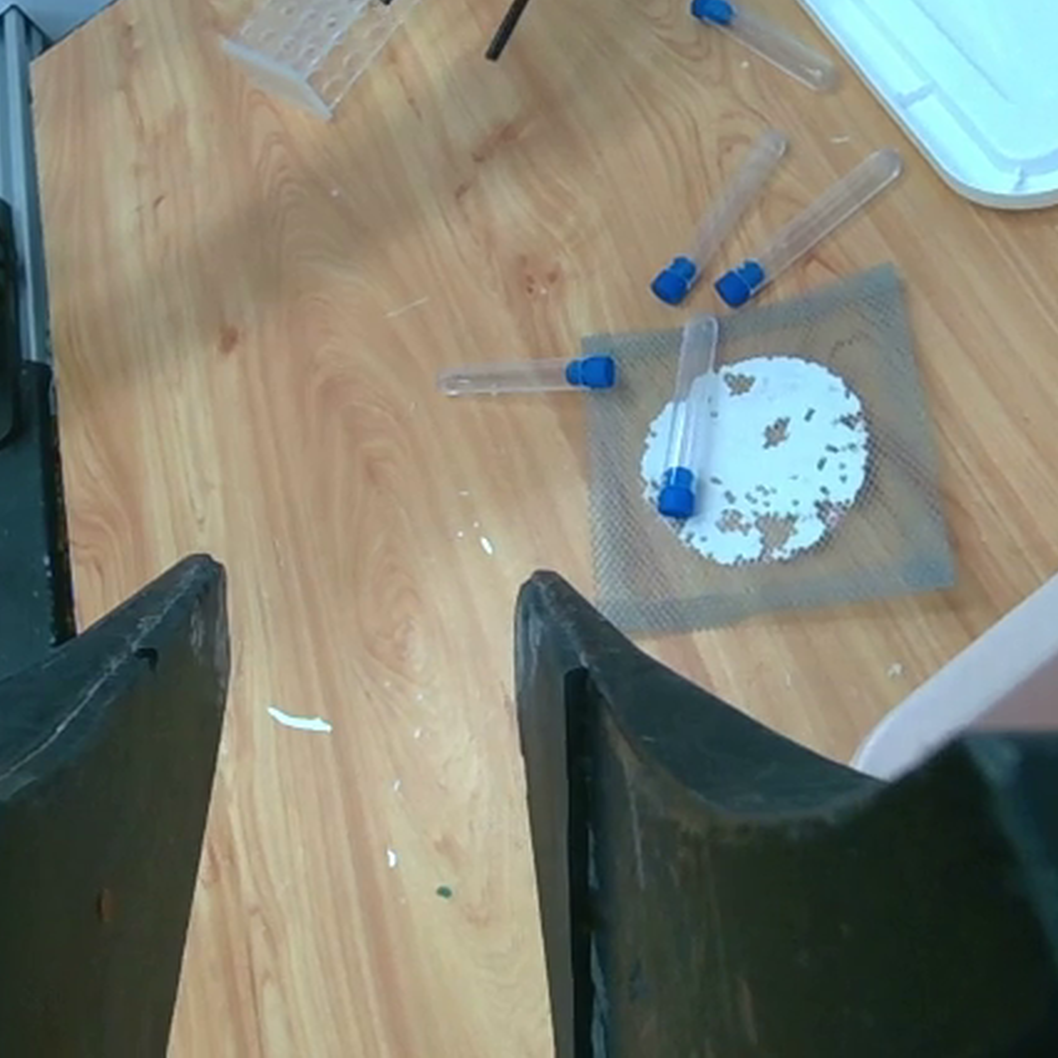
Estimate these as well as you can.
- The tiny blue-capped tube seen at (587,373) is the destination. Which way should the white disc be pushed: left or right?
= left
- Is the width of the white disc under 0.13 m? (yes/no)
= Yes
